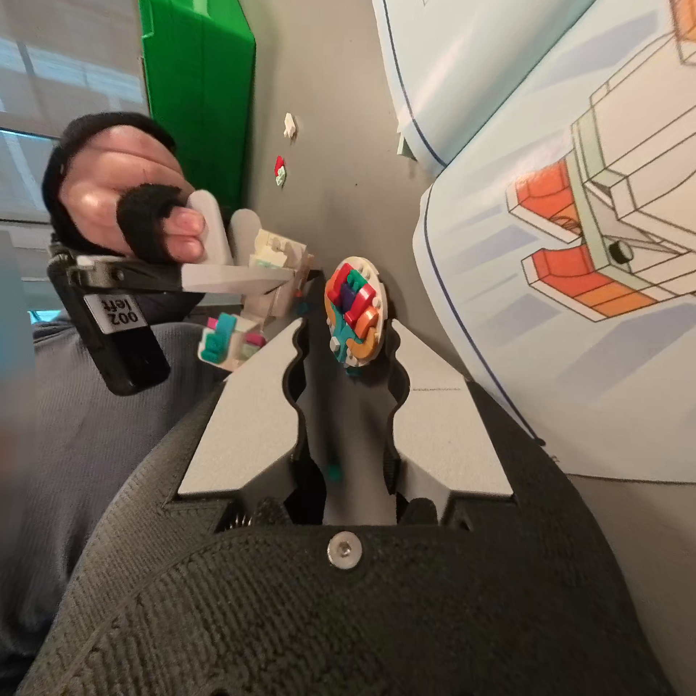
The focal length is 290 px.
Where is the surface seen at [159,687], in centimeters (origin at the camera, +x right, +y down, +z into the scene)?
(-2.4, 4.3, 3.7)

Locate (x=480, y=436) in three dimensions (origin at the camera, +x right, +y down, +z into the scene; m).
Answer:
(0.034, 0.023, 0.075)

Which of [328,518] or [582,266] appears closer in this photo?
[582,266]

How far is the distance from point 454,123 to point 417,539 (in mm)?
126

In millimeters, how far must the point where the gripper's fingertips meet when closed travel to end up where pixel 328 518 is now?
203

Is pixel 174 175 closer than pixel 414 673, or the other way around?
pixel 414 673

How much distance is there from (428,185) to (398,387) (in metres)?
0.088

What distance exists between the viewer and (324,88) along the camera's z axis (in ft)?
0.634

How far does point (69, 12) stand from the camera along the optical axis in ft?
5.850

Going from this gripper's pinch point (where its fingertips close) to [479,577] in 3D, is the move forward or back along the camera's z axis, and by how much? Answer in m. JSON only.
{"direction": "back", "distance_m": 0.106}

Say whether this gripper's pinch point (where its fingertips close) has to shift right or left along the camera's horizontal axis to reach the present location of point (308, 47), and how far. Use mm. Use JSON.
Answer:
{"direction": "left", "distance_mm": 28}

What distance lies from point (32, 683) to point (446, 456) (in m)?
0.077

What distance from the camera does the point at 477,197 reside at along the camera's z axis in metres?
0.079

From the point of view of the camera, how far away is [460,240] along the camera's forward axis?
0.274ft

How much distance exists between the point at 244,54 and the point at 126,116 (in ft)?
0.687

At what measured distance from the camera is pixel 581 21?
0.072 m

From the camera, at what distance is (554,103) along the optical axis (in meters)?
0.062

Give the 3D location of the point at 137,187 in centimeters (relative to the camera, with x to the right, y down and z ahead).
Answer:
(-11.7, -8.9, 16.2)

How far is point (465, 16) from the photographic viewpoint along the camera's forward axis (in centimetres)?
9.2

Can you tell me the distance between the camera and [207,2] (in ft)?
0.973

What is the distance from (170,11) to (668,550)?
0.461 metres

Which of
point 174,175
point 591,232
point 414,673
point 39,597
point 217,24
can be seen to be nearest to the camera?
point 414,673

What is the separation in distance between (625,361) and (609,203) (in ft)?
0.106

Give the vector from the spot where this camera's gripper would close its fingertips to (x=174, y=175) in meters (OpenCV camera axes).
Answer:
(-0.112, -0.098, 0.036)

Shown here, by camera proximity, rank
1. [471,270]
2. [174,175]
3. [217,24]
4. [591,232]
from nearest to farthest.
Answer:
[591,232] → [471,270] → [174,175] → [217,24]

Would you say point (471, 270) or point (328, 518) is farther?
point (328, 518)

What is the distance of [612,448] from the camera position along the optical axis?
7.5 cm
